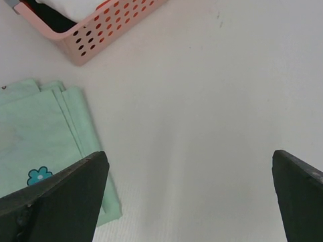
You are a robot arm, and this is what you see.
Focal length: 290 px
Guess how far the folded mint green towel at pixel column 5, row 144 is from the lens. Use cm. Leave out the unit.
34.7

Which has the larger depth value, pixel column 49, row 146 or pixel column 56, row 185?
pixel column 49, row 146

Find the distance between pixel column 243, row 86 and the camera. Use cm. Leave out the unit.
39.3

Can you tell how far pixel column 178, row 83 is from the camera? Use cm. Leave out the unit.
39.2

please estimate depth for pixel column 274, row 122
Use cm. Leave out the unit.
37.7

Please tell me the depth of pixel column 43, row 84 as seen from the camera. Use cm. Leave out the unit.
38.6

